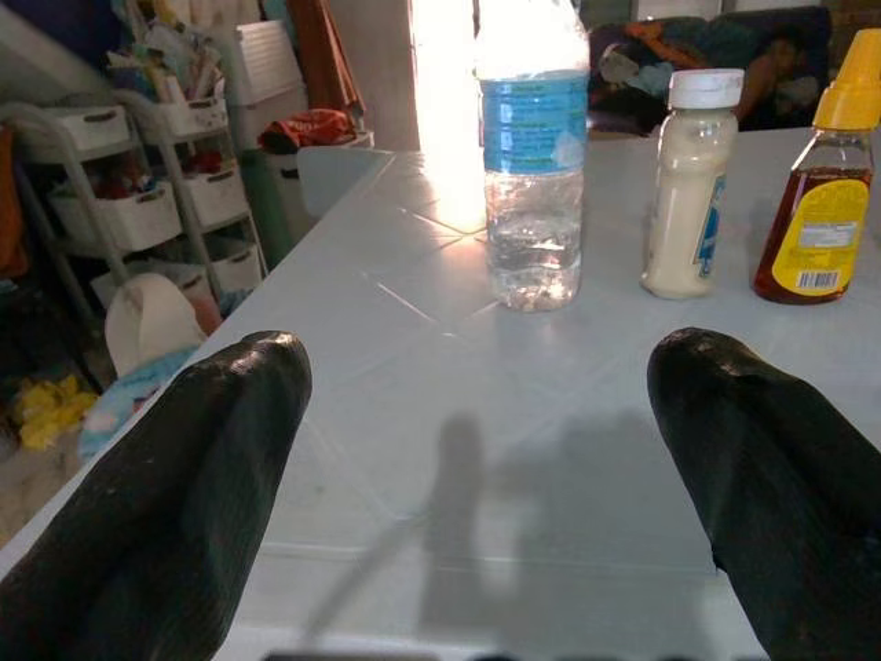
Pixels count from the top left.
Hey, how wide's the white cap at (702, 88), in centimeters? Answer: 2.1 centimeters
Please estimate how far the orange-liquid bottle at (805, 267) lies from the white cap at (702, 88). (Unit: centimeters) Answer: 12.8 centimeters
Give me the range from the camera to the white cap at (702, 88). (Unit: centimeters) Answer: 31.3 centimeters
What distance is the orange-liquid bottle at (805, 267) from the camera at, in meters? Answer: 0.343 meters
